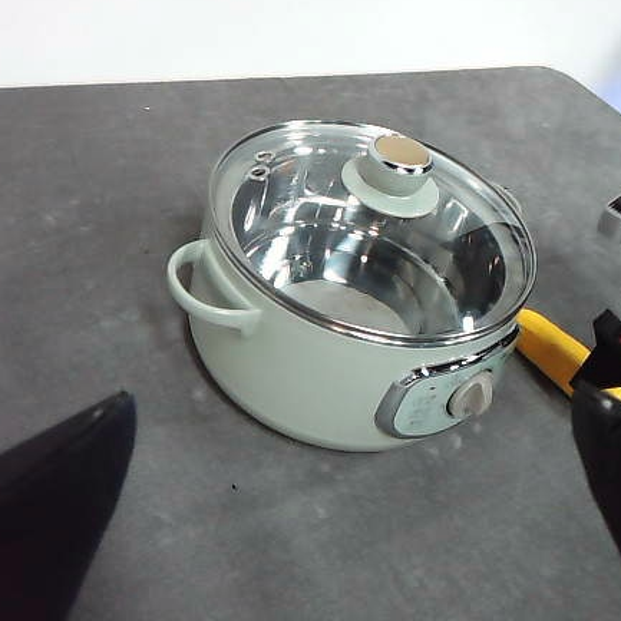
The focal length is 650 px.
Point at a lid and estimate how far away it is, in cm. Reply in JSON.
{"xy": [367, 266], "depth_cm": 59.4}
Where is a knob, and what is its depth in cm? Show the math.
Pixel: (469, 399)
Endpoints: (450, 414), (493, 383)
Size in pixels = √((493 - 450)² + (414 - 383)²) = 53 px
Real size ≈ 3.5 cm
Depth = focal length × real size / size in pixels = 650 × 3.5 / 53 = 42.9 cm
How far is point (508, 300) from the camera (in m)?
0.46
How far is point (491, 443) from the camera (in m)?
0.52
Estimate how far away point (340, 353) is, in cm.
38.7
